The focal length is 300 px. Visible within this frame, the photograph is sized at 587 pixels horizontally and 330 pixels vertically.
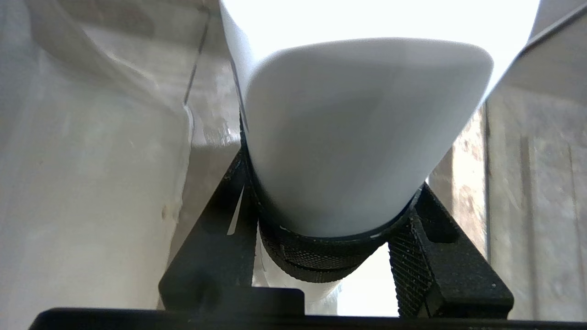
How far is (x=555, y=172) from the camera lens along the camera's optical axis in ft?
1.25

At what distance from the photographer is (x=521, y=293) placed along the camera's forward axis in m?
0.32

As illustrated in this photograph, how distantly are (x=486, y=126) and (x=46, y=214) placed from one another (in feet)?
1.67

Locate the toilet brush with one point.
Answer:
(367,128)

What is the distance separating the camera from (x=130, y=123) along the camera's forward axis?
0.34m

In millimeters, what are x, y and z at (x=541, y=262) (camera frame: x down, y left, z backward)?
(113, -290, -344)

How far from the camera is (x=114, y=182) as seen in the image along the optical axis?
31.3 cm

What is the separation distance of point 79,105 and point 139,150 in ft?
0.28

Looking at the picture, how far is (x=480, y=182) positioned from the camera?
1.182ft

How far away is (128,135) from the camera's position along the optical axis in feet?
1.09

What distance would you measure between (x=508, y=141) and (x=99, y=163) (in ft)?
1.58

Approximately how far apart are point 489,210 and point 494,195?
21 mm

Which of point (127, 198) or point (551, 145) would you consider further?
point (551, 145)

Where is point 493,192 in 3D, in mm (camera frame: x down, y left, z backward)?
(32, -241, -354)

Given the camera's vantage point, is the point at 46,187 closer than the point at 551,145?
Yes

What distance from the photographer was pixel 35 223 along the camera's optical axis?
0.29m

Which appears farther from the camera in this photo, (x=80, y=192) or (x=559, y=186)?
(x=559, y=186)

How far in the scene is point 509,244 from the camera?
0.34 metres
